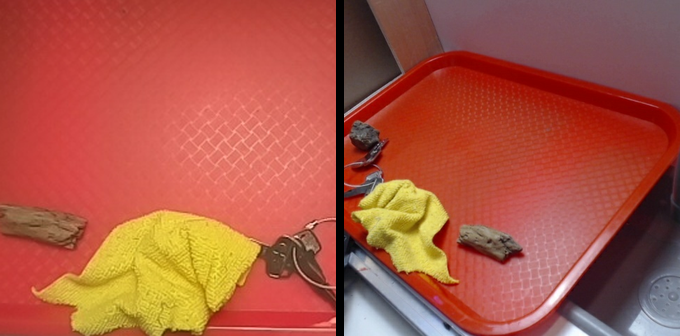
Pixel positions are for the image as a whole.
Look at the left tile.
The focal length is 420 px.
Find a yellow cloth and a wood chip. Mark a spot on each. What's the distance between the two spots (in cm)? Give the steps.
Yellow cloth: pixel (159, 274), depth ≈ 26.3 cm
Wood chip: pixel (38, 226), depth ≈ 28.1 cm
Gap across the image ≈ 8.9 cm
Depth gap = 28.1 - 26.3 = 1.8 cm
Total distance = √(gap across the image² + depth gap²) = √(8.9² + 1.8²) = 9.1 cm
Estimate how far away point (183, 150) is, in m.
0.290
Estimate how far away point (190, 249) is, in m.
0.265
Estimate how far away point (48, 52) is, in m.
0.297
